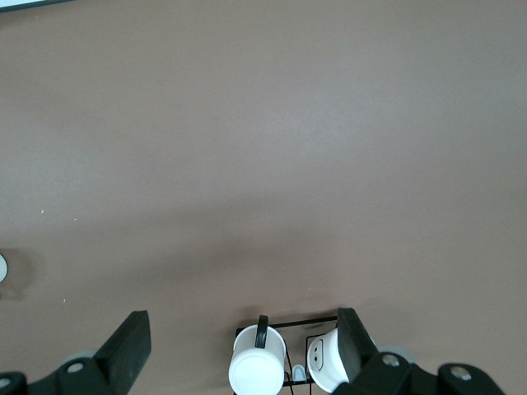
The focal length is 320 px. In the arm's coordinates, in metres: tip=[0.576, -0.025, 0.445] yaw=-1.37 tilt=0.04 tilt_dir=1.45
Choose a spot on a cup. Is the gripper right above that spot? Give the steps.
Cup: pixel (258, 351)
Going straight down, the gripper lands at: (267, 206)
Gap right in the picture ≈ -0.012 m
Gap up in the picture ≈ -0.212 m
Picture right, in the arm's axes = (cos(yaw), sin(yaw)) = (cos(-1.37), sin(-1.37)) = (0.199, -0.980)
Picture up, in the arm's axes = (-sin(yaw), cos(yaw)) = (0.980, 0.199)
Move = gap right * picture right + gap up * picture up = -0.012 * (0.199, -0.980) + (-0.212) * (0.980, 0.199) = (-0.210, -0.030) m
New position = tip + move = (0.576, -0.025) + (-0.210, -0.030) = (0.366, -0.055) m
Distance to move = sqrt((-0.210)^2 + (-0.030)^2) = 0.212 m
Lined up (within 0.02 m)? 0.212 >= 0.02, so no
